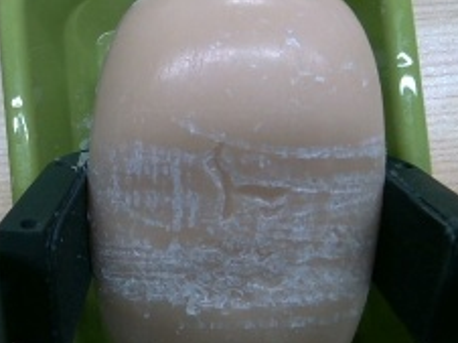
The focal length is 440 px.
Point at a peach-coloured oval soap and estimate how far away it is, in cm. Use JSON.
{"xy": [238, 145], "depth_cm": 7.0}
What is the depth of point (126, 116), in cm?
7.3
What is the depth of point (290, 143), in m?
0.070
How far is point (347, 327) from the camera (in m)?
0.082
